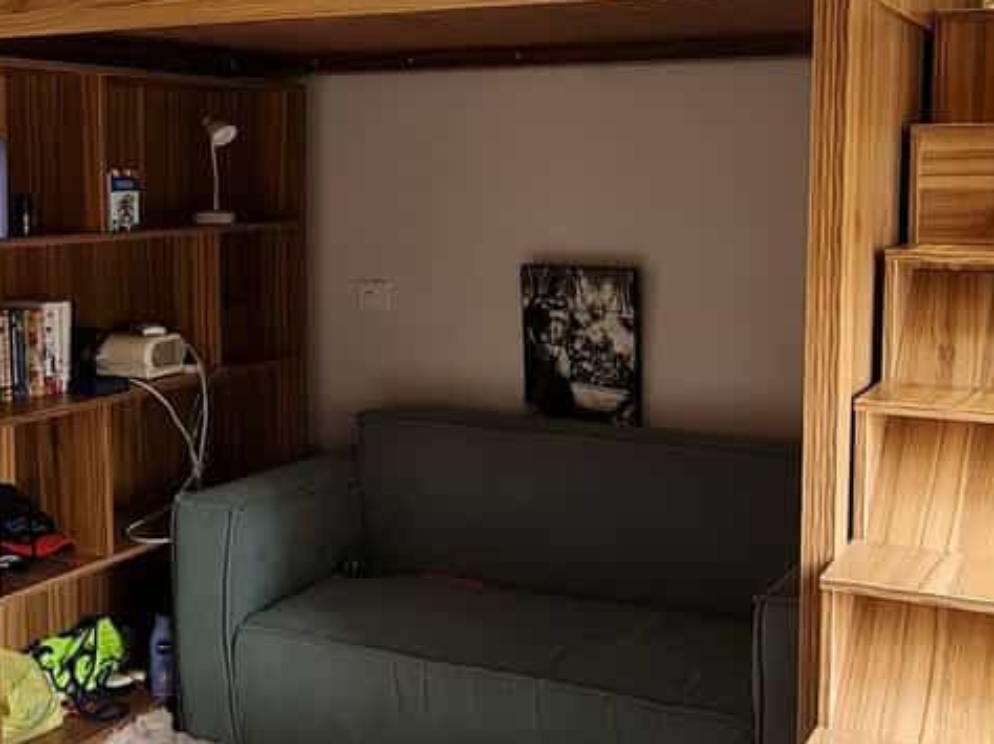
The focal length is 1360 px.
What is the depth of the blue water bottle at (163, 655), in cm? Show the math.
Endpoints: (161, 614), (161, 708)
Real size ≈ 23.9 cm
Apparent size = 708 - 614 = 94 px
Distance from the camera = focal length × real size / apparent size = 1360 × 23.9 / 94 = 345.8 cm
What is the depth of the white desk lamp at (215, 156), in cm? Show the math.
Endpoints: (222, 120), (215, 224)
Real size ≈ 28.8 cm
Apparent size = √((222 - 215)² + (224 - 120)²) = 104 px
Distance from the camera = focal length × real size / apparent size = 1360 × 28.8 / 104 = 376.6 cm
